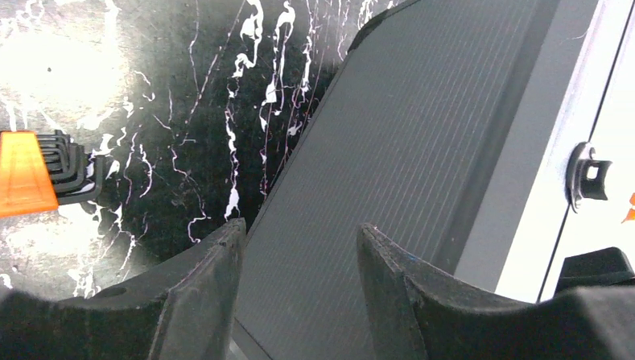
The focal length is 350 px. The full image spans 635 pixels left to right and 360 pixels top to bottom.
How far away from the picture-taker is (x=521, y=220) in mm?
138

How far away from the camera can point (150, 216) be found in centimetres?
26.9

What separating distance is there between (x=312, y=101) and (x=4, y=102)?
261mm

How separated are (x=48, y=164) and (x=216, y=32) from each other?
0.16m

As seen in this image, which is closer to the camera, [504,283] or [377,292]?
[377,292]

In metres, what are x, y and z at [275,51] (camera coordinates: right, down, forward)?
(-0.040, -0.122, 0.330)

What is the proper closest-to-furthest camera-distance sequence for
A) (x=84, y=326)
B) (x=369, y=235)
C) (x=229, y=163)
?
(x=84, y=326) < (x=369, y=235) < (x=229, y=163)

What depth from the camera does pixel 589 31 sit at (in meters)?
0.16

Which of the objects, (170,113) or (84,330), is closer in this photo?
(84,330)

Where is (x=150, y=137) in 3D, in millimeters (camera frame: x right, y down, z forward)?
(-126, -32, 257)

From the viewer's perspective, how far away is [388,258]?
97mm

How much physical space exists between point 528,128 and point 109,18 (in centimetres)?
25.3

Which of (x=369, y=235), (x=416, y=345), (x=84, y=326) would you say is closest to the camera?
(x=84, y=326)

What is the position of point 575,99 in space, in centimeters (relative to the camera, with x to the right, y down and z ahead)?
(11.3, -3.5, 15.5)

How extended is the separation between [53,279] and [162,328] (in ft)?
0.74

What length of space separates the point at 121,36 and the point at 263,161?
0.527ft

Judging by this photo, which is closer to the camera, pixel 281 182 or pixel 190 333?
pixel 190 333

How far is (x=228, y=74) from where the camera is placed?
0.973ft

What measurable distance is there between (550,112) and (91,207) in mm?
276

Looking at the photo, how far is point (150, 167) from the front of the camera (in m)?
0.26

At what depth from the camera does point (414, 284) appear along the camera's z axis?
0.08m

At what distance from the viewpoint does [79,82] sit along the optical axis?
216 mm

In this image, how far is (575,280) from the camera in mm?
256
